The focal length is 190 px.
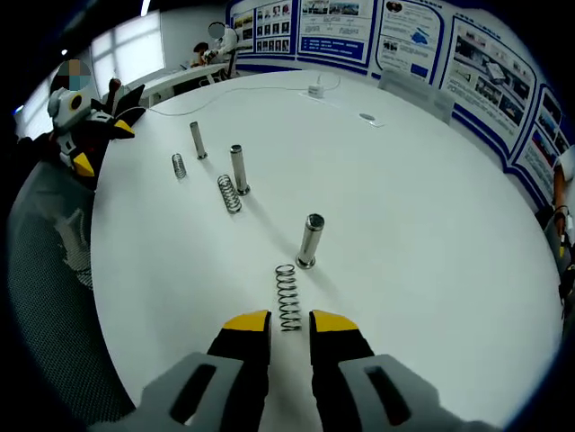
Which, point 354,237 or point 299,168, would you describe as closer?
point 354,237

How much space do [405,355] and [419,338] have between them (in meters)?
0.02

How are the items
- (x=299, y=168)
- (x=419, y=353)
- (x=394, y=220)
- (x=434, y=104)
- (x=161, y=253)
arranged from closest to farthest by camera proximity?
(x=419, y=353), (x=161, y=253), (x=394, y=220), (x=299, y=168), (x=434, y=104)

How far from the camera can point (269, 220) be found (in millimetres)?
187

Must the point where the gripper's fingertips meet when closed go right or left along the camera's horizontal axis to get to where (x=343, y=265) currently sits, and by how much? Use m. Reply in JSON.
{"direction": "right", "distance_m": 0.042}

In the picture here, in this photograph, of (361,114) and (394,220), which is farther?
(361,114)

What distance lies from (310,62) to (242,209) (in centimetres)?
289.4

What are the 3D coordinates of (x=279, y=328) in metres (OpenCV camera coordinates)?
(-0.008, 0.079, 0.126)

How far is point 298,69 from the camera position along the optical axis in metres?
2.21

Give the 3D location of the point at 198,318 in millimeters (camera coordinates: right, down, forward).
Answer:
(-74, 77, 125)

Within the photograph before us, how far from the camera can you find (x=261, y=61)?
2569 mm

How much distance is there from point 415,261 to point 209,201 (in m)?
0.23

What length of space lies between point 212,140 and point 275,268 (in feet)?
0.82

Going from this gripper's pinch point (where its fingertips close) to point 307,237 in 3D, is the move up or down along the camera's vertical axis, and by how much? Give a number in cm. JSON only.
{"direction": "up", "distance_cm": 5.2}

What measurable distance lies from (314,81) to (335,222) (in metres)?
0.74

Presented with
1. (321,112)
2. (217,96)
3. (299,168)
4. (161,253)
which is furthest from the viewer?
(217,96)

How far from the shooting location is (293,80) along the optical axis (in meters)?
0.62

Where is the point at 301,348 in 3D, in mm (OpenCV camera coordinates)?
(8, 93, 117)

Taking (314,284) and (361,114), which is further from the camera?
(361,114)

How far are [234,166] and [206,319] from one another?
0.466 ft

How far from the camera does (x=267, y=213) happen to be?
0.19 m

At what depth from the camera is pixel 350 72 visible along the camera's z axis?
1.70 meters

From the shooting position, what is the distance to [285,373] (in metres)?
0.10

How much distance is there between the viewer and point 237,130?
0.30m

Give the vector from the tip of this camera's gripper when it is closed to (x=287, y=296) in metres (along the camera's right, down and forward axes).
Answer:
(-0.007, -0.003, 0.017)

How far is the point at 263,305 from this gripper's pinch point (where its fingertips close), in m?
0.03

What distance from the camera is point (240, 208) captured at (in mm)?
192
